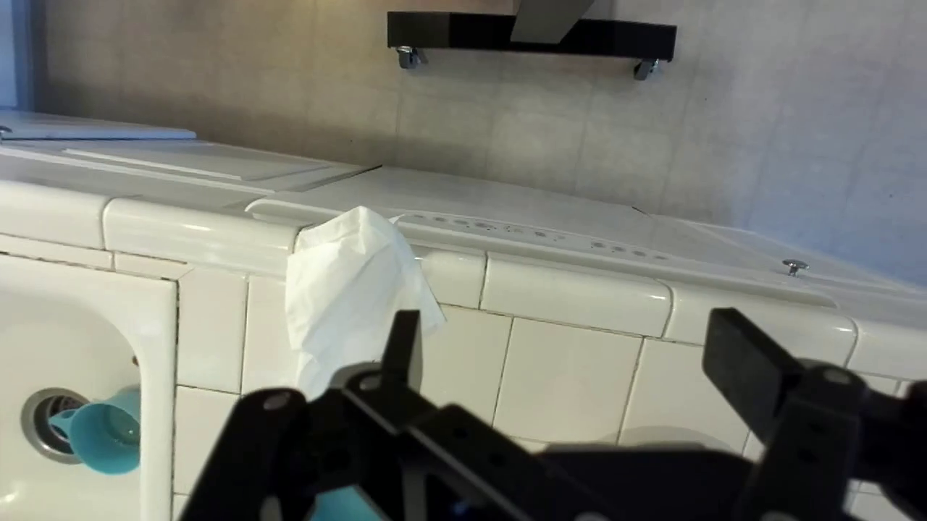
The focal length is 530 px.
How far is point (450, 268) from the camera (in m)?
0.432
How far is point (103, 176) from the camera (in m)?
0.519
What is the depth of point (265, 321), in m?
0.448
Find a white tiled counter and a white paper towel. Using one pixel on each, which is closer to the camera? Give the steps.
White tiled counter: at (565, 375), depth ≈ 45.2 cm
White paper towel: at (354, 289), depth ≈ 39.5 cm
Compare the depths: 39.5 < 45.2
Closer: white paper towel
